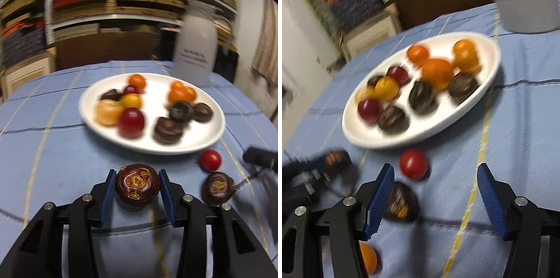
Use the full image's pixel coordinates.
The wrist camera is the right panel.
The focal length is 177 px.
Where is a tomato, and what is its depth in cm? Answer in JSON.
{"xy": [413, 164], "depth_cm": 15.9}
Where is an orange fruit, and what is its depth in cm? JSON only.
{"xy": [367, 258], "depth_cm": 11.1}
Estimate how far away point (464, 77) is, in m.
0.190
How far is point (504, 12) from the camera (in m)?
0.274
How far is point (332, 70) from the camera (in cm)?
131.6
